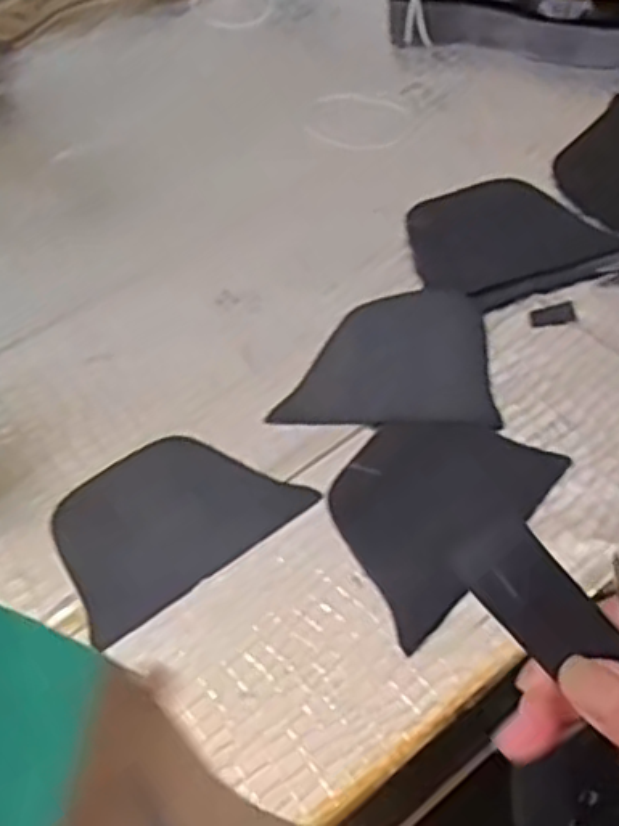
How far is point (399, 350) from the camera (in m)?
0.499
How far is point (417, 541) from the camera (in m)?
0.448
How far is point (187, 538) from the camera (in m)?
0.460
